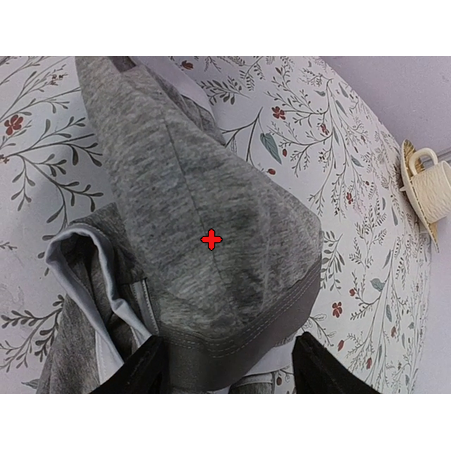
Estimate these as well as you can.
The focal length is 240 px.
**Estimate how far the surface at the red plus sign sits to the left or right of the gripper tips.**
Left by 7 mm

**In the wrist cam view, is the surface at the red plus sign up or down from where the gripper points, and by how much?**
Up by 46 mm

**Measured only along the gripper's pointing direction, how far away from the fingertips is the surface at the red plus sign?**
12 mm

